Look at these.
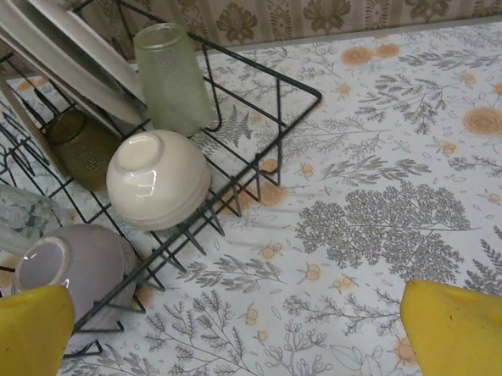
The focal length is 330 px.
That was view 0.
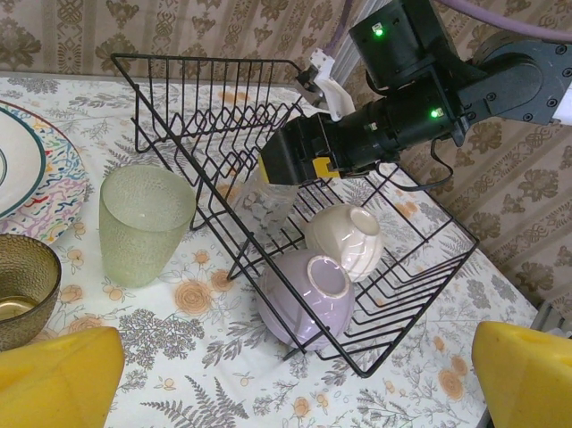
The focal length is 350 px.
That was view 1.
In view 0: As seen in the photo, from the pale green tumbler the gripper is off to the right.
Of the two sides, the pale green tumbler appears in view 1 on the left.
